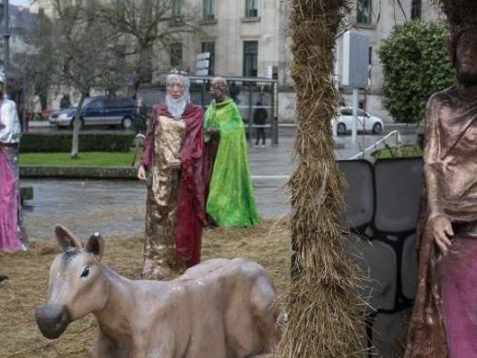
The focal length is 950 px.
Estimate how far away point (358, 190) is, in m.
5.18
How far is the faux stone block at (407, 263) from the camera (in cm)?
522.7
